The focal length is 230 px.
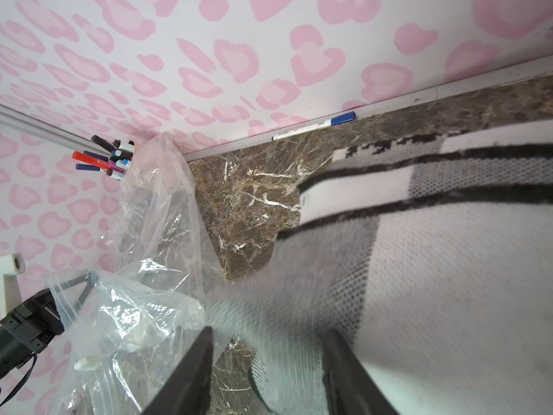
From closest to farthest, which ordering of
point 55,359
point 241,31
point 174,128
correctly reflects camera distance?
point 241,31, point 174,128, point 55,359

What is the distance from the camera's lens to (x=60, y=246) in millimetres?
647

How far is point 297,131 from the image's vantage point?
0.370 metres

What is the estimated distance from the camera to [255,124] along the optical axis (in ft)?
1.392

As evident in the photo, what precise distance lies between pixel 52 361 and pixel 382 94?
1013mm

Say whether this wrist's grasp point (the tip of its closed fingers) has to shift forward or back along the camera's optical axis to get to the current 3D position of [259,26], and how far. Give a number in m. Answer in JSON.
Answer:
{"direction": "forward", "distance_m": 0.152}

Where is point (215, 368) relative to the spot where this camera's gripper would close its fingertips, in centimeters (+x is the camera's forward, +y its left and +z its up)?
(26.0, 9.1, -18.2)

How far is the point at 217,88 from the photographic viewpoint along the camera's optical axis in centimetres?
35.3

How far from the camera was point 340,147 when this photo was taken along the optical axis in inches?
12.34

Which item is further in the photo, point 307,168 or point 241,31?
point 307,168

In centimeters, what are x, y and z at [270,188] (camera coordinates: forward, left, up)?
(37.5, 1.1, 2.8)

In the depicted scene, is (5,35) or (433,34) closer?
(433,34)

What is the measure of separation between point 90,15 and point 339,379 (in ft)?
1.340

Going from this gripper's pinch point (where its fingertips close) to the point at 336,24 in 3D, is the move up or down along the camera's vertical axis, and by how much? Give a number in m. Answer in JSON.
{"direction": "up", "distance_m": 0.218}

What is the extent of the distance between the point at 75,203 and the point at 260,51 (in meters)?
0.726

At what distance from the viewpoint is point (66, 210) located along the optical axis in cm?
65.7

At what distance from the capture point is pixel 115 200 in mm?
750

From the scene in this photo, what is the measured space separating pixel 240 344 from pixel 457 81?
1.341ft

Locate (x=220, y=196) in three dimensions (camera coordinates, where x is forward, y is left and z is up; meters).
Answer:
(0.451, 0.110, 0.019)

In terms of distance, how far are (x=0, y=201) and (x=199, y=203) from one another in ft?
1.773

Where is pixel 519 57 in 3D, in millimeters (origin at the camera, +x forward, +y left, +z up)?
(230, -228, 132)

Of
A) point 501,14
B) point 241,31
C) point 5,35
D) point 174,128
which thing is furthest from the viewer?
point 174,128

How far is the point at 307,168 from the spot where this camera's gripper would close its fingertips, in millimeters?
269

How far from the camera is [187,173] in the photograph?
48.8 cm

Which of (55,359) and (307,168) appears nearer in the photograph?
(307,168)

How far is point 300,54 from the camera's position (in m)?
0.271

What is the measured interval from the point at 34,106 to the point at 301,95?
0.630 metres
